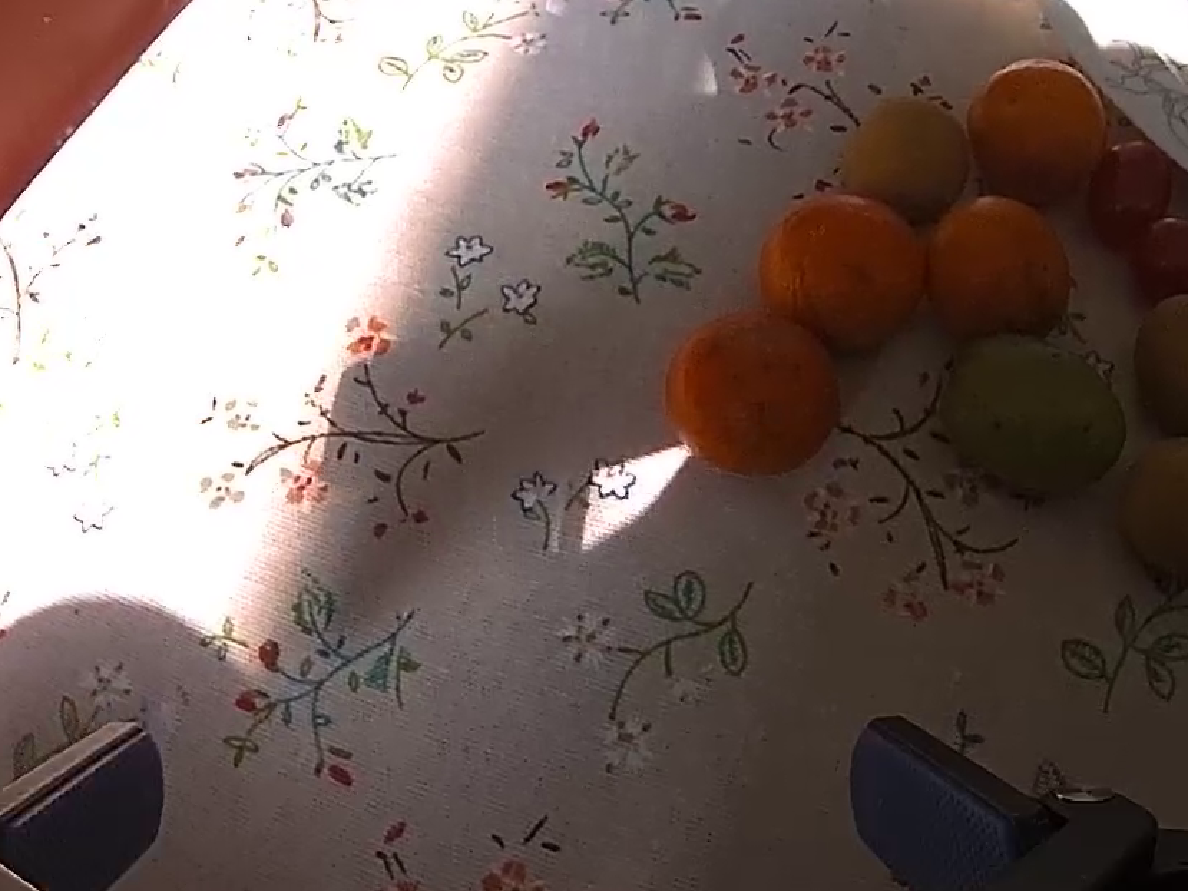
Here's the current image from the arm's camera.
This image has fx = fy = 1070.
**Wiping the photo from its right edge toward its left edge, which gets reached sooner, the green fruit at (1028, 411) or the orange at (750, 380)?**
The green fruit

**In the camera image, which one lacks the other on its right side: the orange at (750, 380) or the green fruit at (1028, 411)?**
The green fruit

